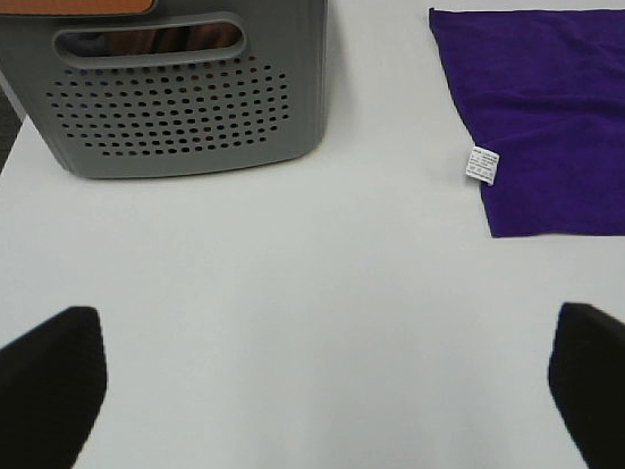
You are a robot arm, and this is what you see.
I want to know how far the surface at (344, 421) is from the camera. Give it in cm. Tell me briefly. Somewhere near 35.8 centimetres.
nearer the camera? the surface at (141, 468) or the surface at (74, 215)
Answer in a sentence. The surface at (141, 468) is nearer the lens.
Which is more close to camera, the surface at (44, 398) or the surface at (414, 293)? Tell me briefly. Going with the surface at (44, 398).
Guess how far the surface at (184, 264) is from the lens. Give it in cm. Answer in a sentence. The depth is 43.2 centimetres.
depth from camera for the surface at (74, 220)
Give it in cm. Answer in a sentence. Its depth is about 46.0 centimetres.
